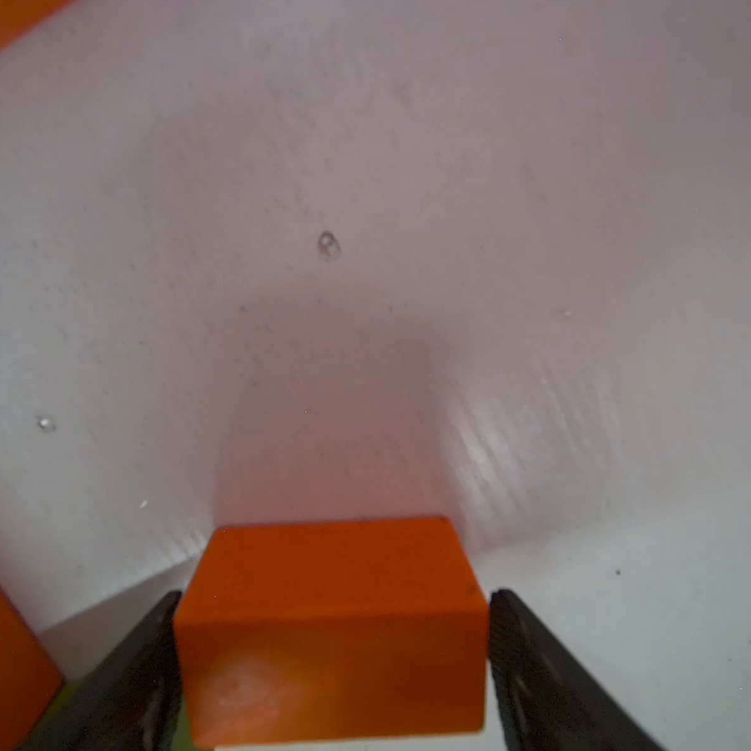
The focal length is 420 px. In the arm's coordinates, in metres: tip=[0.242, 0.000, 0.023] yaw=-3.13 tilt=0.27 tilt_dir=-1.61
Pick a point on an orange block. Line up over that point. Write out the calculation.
Orange block: pixel (328, 585)
Where the gripper would land: (349, 614)
Gap right in the picture ≈ -0.004 m
Gap up in the picture ≈ 0.013 m
Picture right, in the arm's axes = (cos(yaw), sin(yaw)) = (cos(-3.13), sin(-3.13)) = (-1.000, -0.012)
Picture up, in the arm's axes = (-sin(yaw), cos(yaw)) = (0.012, -1.000)
Move = gap right × picture right + gap up × picture up = -0.004 × (-1.000, -0.012) + 0.013 × (0.012, -1.000) = (0.004, -0.013) m
New position = tip + move = (0.242, 0.000) + (0.004, -0.013) = (0.246, -0.013) m
Length of the move = √(0.004² + (-0.013)²) = 0.014 m
Lined up before the move (within 0.02 m)? 0.014 < 0.02, so yes
